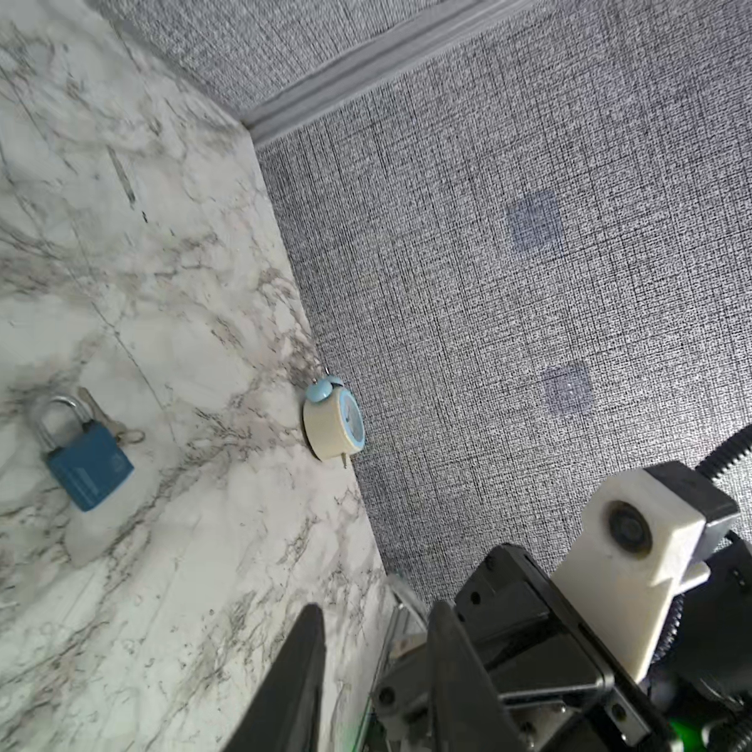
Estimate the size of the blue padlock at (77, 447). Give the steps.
Actual span ≈ 6.1 cm
Endpoints: (43, 400), (110, 492)
Span in pixels = √((110 - 43)² + (492 - 400)²) = 114 px
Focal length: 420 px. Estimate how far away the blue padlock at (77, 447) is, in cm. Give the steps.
Depth = focal length × actual span / span in pixels = 420 × 6.1 / 114 = 22.5 cm
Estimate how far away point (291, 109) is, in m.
0.637
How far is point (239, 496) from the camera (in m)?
0.375
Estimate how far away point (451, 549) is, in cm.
70.5
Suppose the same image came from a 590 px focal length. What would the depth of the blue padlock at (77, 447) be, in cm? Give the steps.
Depth = focal length × actual span / span in pixels = 590 × 6.1 / 114 = 31.6 cm
